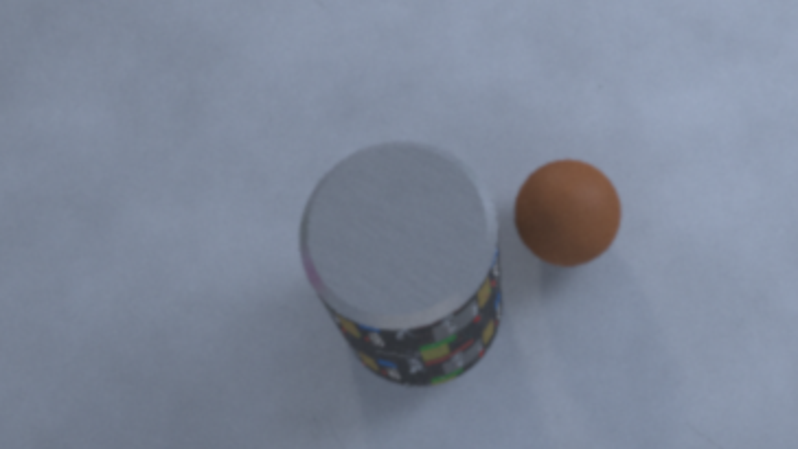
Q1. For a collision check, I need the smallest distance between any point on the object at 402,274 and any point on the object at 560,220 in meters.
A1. 0.015 m.

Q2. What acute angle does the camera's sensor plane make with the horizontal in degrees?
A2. 21°.

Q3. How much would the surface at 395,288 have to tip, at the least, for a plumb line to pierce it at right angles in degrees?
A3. 0°.

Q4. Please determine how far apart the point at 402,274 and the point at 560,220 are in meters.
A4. 0.098 m.

